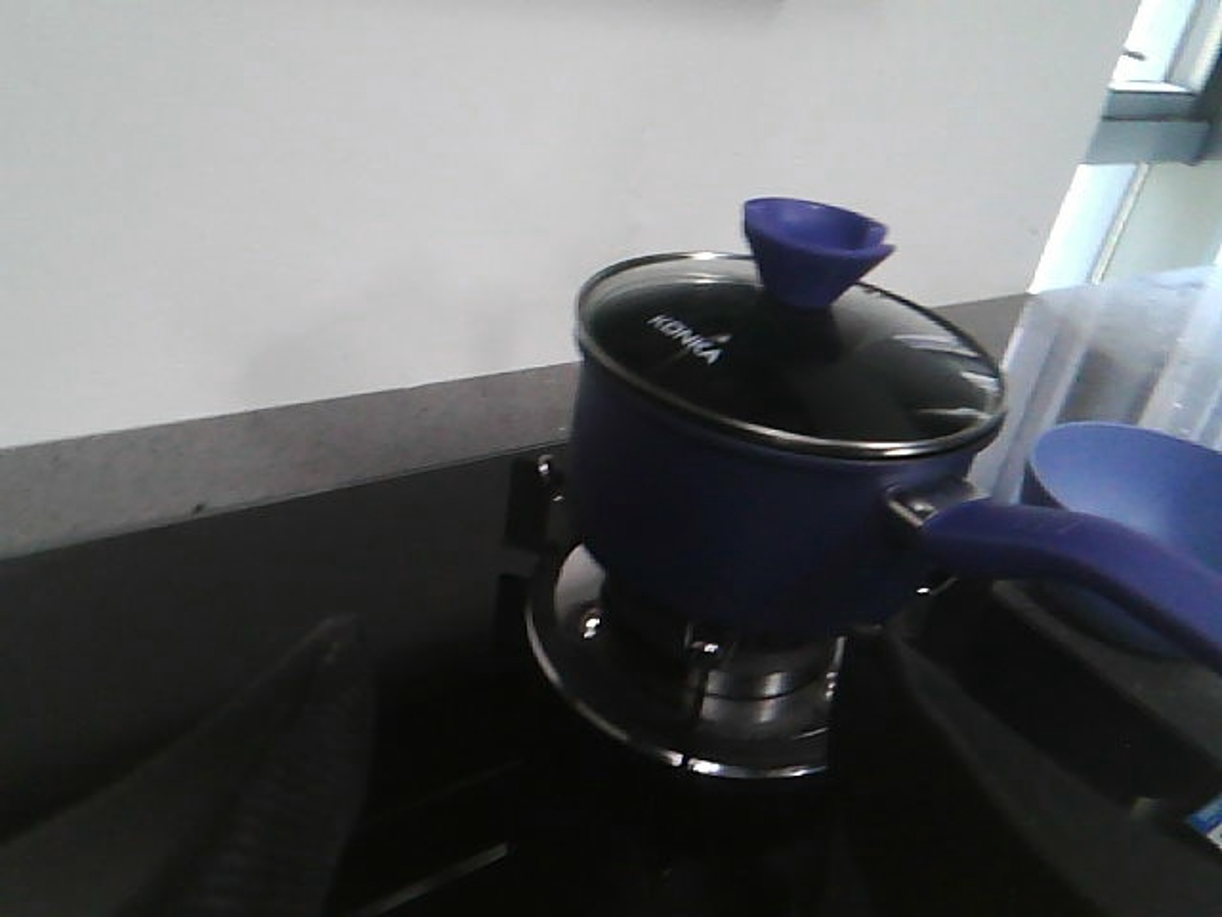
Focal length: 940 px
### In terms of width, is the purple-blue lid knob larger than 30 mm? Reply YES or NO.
YES.

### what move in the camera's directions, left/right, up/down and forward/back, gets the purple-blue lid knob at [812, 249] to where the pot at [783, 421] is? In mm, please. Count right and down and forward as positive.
(-14, +59, -25)

